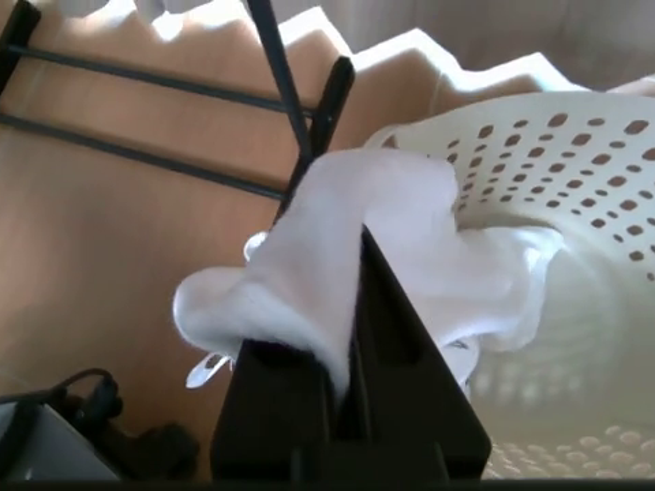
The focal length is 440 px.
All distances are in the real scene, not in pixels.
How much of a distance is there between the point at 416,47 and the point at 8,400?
85.2 centimetres

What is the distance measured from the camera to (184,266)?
0.776 m

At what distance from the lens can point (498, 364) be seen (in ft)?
2.171

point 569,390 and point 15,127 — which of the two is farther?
point 15,127

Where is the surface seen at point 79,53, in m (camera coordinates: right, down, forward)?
(-0.548, -0.425, 0.935)

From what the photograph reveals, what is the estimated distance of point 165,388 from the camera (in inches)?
28.59

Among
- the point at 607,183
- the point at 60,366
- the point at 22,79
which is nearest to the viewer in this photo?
the point at 607,183

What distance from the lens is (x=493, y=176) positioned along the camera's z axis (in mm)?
585

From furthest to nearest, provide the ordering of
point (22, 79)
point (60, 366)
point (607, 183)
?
1. point (22, 79)
2. point (60, 366)
3. point (607, 183)

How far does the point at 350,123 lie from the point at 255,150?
18.0cm

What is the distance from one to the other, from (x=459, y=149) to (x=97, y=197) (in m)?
0.683

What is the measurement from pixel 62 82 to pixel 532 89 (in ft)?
3.109

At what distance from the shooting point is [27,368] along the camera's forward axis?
767 millimetres

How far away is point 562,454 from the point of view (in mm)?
570

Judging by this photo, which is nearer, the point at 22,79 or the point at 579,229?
the point at 579,229

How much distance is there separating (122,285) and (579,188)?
2.401 feet

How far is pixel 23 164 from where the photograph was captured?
0.877 meters

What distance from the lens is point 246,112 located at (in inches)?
33.39

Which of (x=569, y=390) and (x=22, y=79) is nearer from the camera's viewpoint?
(x=569, y=390)

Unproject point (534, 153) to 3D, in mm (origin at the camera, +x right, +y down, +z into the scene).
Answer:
(242, -108, 545)

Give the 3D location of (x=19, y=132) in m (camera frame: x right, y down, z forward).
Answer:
(-0.664, -0.244, 0.899)

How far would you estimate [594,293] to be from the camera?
2.184 ft

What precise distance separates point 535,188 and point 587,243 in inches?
4.96
